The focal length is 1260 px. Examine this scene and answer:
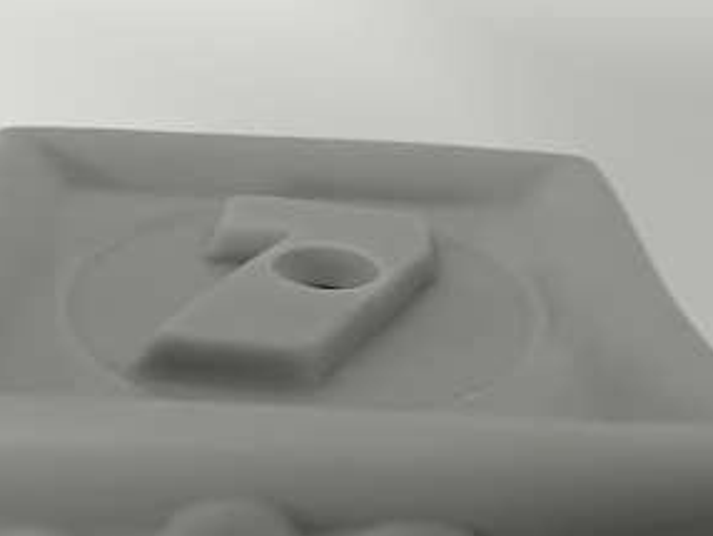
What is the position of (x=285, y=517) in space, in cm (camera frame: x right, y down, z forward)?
(-0.4, 1.4, 7.4)

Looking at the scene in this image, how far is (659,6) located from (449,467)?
0.180 meters

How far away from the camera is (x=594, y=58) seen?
23.8cm

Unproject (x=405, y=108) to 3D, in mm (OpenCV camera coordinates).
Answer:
(9, -31, 240)

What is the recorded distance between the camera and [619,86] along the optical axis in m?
0.240

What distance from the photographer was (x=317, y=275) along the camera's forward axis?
98 millimetres

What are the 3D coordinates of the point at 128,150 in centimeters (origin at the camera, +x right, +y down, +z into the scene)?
(-2.0, -1.0, 11.2)

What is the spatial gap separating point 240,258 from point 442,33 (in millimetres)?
146

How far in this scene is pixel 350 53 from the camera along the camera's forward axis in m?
0.236

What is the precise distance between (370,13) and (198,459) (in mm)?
172

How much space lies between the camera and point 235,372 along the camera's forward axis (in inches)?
3.31

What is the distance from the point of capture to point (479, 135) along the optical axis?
24.3 cm

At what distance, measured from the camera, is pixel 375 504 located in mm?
74

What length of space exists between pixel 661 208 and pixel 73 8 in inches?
4.71

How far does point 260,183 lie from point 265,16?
129 mm

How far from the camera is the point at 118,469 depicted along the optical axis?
0.237 ft

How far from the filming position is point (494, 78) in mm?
239
